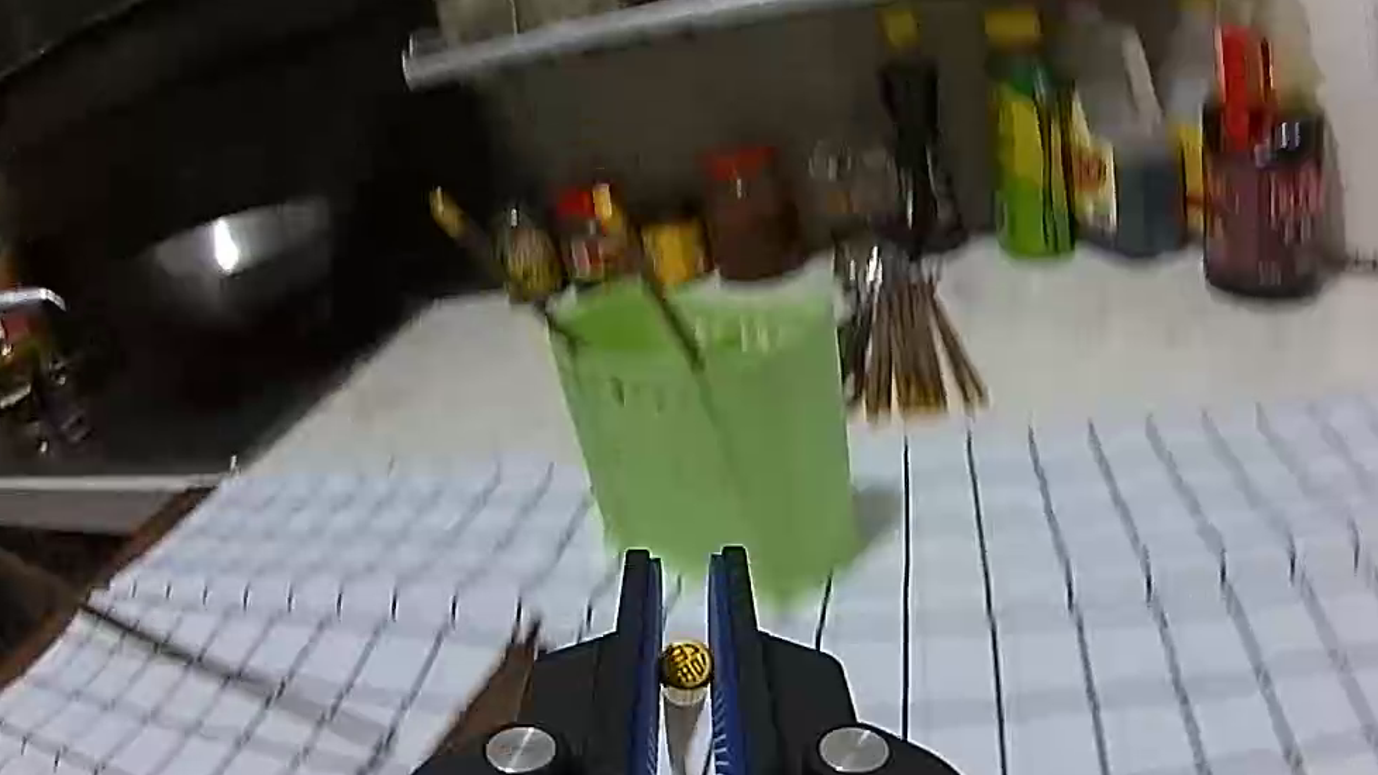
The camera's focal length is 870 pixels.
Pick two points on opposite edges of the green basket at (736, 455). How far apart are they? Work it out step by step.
Actual size: about 13.8 cm
Edge pixels: (582, 451), (844, 424)
Size in pixels = sqrt((844 - 582)^2 + (451 - 424)^2) = 263 px
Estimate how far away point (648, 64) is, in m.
0.878
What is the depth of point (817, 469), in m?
0.413
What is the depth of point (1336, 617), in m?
0.297
